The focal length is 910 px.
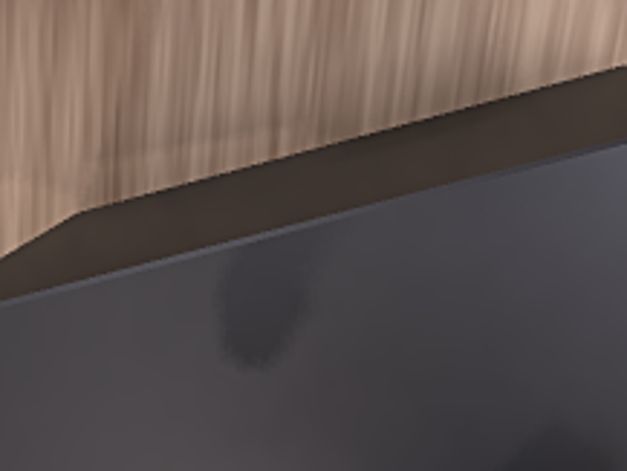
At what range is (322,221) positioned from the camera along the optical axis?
0.455 feet

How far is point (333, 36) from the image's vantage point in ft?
0.69

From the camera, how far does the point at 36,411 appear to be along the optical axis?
0.509 feet

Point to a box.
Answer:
(368, 414)

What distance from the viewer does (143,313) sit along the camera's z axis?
147 mm

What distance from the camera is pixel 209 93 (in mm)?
219

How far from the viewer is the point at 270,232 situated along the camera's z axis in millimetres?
141

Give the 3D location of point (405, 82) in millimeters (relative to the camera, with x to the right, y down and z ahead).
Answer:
(21, -35, 210)

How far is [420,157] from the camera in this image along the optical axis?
163mm

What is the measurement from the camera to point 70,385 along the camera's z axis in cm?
15.3
